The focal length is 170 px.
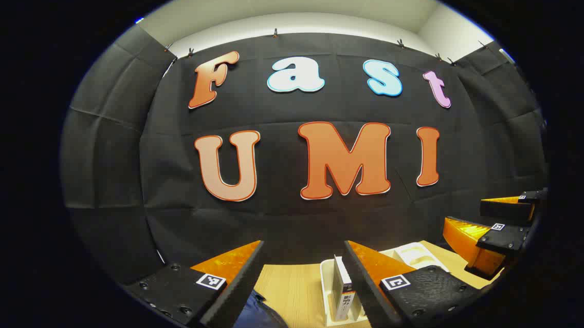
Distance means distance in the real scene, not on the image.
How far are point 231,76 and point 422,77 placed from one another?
3.195 ft

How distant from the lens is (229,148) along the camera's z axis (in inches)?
24.46

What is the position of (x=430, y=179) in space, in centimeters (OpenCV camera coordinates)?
(60.6, 7.6, 53.5)

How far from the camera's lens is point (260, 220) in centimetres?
63.5

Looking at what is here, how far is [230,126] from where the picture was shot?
2.023 feet

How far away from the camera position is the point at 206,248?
628 millimetres

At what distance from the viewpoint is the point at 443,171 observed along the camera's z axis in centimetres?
53.5

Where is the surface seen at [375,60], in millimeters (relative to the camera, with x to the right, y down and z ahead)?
(395, -582, 577)

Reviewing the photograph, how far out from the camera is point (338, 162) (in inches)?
23.12

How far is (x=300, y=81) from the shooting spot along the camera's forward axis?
1.937ft

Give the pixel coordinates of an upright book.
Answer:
(343, 293)

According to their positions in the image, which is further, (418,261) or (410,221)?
(410,221)

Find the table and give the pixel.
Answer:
[293,291]

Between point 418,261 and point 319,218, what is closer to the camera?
point 418,261

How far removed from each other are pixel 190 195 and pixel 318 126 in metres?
0.641

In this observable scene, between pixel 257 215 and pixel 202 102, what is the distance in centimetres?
62.7

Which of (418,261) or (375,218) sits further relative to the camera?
(375,218)

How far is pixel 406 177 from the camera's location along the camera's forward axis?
55.5 centimetres

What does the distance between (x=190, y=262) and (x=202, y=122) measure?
2.568 ft
